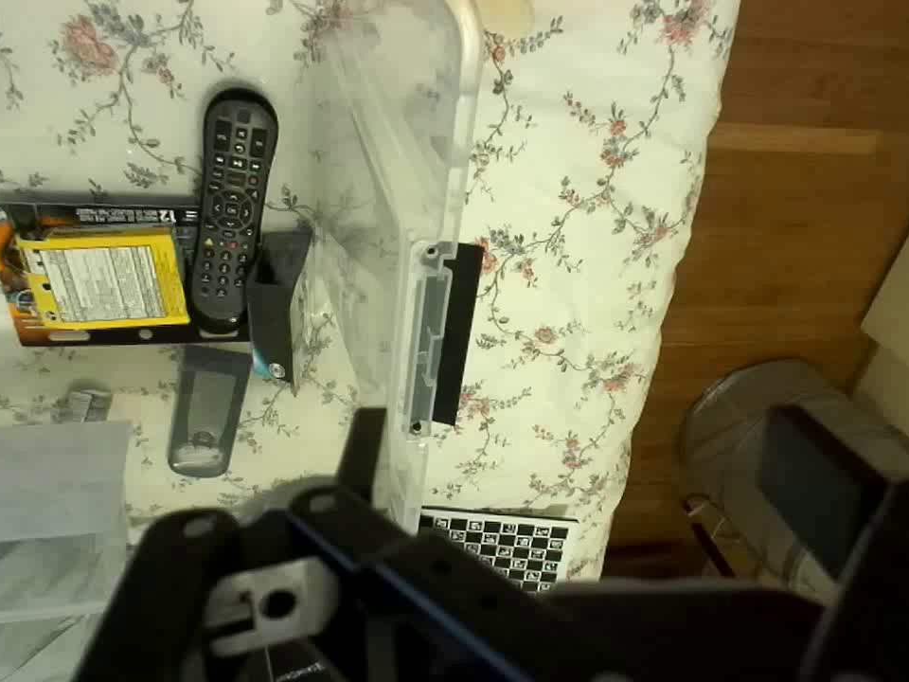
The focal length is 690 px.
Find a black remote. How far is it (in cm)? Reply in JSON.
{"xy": [240, 116], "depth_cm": 50.4}
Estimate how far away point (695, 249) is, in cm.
176.6
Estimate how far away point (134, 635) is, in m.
0.086
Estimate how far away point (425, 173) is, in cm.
33.1
